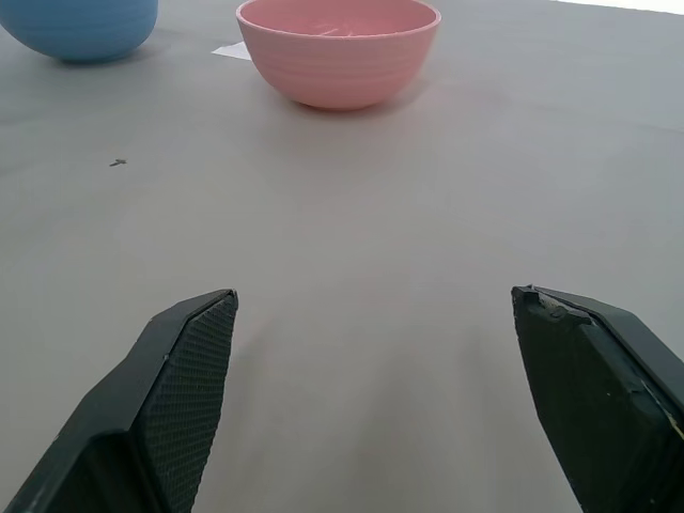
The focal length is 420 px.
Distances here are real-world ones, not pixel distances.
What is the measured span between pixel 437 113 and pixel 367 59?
7.5 cm

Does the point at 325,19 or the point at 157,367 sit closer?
the point at 157,367

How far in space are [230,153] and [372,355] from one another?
15.6 centimetres

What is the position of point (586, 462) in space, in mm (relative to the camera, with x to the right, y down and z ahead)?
(42, 35, 70)

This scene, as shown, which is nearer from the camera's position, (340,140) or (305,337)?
(305,337)

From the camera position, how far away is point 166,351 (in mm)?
68

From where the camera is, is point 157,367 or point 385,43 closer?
point 157,367

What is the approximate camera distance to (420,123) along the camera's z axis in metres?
0.270

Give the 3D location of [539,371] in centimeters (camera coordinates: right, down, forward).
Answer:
(4.3, 2.4, 8.8)

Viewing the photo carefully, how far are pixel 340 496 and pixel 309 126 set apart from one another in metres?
0.216

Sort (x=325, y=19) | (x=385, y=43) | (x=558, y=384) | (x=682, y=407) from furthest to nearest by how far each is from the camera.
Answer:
(x=325, y=19) → (x=385, y=43) → (x=558, y=384) → (x=682, y=407)

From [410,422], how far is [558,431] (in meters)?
0.042

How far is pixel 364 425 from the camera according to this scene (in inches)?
4.44

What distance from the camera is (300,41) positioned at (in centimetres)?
21.6

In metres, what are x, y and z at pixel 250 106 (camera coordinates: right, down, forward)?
(-0.058, -0.101, 0.284)

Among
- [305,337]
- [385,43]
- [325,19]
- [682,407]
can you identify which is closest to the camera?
[682,407]

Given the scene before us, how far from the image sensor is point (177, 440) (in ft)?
0.220

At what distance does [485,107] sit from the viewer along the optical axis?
290 mm

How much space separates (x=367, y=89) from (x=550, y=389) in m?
0.206

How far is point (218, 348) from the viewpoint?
90mm

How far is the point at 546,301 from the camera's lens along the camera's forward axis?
87 millimetres

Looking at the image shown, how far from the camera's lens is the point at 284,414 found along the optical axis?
11.2cm

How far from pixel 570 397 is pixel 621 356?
0.045 ft
